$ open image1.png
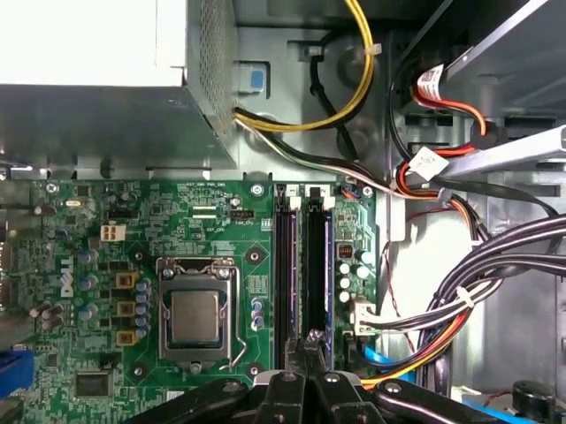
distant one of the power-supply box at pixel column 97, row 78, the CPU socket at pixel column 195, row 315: The CPU socket
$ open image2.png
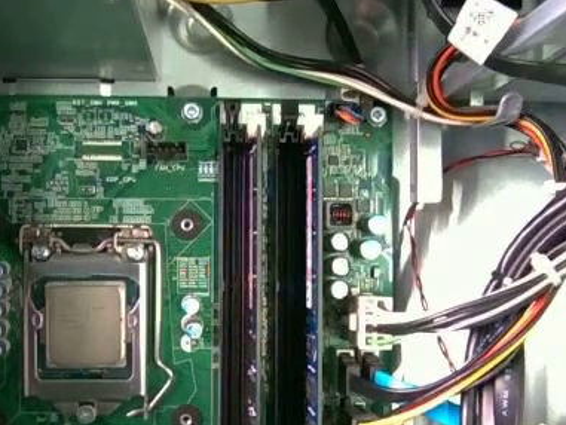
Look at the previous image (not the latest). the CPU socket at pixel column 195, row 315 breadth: 4.6 centimeters
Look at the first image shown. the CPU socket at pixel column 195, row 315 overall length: 6.6 centimeters
